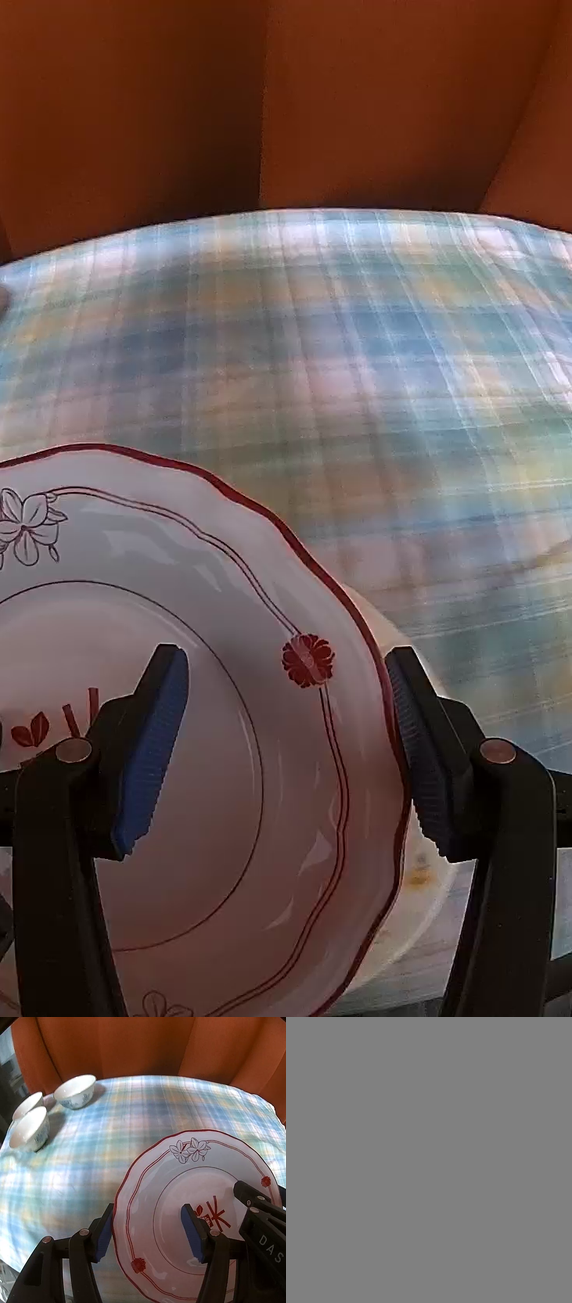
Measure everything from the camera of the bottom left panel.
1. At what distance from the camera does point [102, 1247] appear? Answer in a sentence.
The depth at point [102, 1247] is 6.9 cm.
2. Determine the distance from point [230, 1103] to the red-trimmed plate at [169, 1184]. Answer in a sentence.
Between point [230, 1103] and the red-trimmed plate at [169, 1184], the distance is 42.0 cm.
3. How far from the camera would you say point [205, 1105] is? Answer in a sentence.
The distance between the lens and point [205, 1105] is 34.3 cm.
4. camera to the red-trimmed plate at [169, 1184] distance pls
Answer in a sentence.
The camera is separated from the red-trimmed plate at [169, 1184] by 12.4 cm.
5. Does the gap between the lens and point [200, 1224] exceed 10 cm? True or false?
False.
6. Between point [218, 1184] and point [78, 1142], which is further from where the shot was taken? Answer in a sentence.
Depth comparison of point [78, 1142] and point [218, 1184]: the farther is point [78, 1142].
